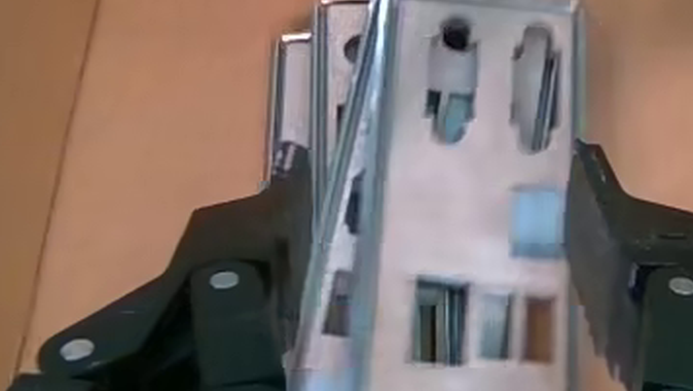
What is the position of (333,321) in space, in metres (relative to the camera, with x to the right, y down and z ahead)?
(-0.002, 0.027, 0.182)

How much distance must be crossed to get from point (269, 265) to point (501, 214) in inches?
3.02

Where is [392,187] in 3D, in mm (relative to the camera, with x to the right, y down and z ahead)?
(11, -2, 190)

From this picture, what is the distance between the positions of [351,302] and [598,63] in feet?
0.31

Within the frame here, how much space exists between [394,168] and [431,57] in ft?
0.09

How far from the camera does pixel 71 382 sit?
10.4cm

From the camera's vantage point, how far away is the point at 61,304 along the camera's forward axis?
22.7 cm

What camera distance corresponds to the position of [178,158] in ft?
0.76

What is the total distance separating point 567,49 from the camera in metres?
0.20

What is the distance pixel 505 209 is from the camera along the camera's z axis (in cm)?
18.8

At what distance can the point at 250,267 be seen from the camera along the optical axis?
124mm

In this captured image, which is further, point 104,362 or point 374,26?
point 374,26

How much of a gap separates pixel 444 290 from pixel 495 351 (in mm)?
17

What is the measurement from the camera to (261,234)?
135mm

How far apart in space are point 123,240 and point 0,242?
0.03m

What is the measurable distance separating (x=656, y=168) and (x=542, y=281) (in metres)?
0.05

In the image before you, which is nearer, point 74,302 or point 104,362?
point 104,362

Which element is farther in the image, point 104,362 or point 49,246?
point 49,246

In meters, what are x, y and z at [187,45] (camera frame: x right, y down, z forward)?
(-0.045, -0.043, 0.242)

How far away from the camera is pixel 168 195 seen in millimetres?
229

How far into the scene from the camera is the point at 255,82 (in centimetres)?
23.4
